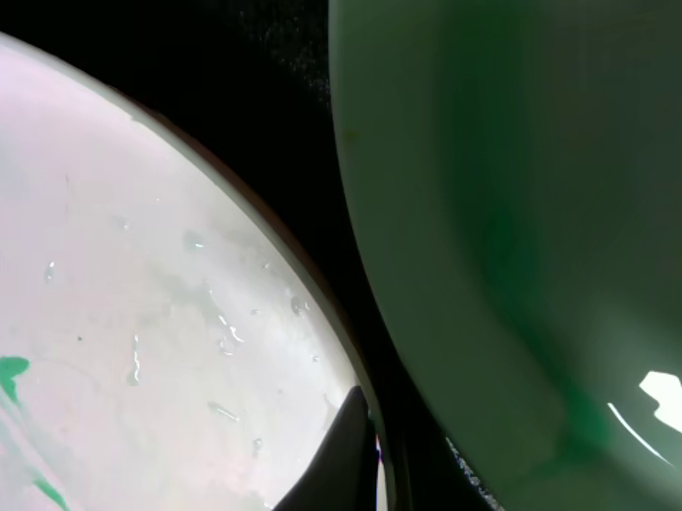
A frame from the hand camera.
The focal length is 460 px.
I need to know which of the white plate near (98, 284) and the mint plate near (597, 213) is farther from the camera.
The white plate.
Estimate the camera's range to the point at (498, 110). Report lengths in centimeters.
7 cm.
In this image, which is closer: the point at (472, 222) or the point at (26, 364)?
The point at (472, 222).
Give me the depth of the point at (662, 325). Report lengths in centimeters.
7 cm.
